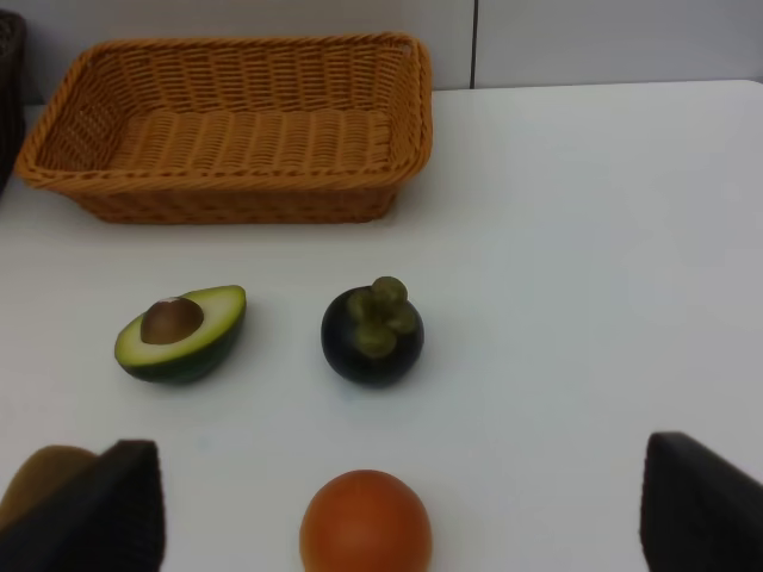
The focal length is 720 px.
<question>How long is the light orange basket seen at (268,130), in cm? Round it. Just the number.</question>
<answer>30</answer>
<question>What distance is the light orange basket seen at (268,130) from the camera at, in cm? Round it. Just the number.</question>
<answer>65</answer>
